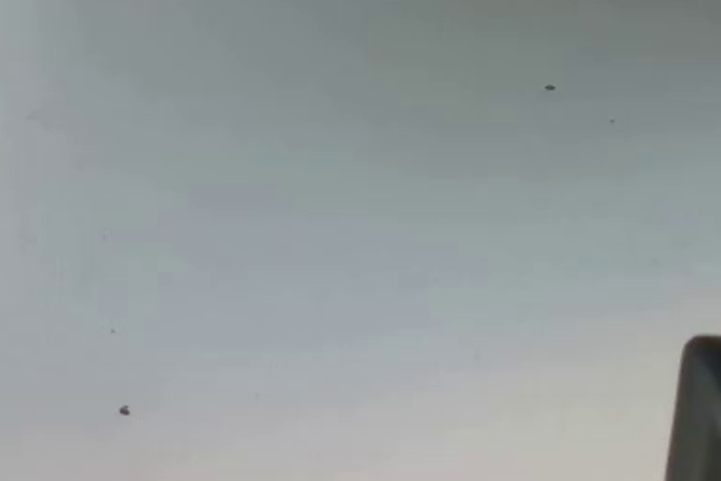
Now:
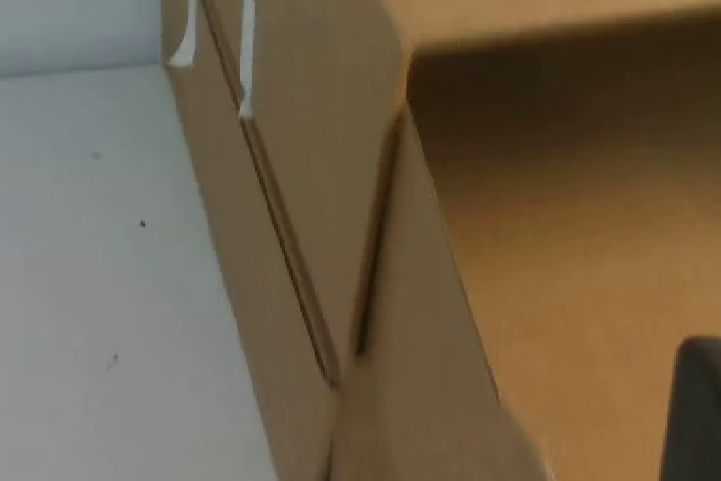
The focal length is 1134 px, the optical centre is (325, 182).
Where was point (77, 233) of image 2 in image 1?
out of view
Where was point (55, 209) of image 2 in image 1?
out of view
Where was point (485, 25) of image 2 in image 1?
out of view
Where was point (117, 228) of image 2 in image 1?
out of view
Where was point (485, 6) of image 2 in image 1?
out of view
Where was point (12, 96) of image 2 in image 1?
out of view
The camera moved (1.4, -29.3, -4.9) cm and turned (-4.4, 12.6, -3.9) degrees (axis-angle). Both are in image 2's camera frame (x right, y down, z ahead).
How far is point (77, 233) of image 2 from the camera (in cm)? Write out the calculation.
Match in image 1: out of view, so can't triangulate
Depth by eye ≈ 60.8 cm
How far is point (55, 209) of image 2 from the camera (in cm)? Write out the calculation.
Match in image 1: out of view, so can't triangulate
Depth by eye ≈ 61.9 cm
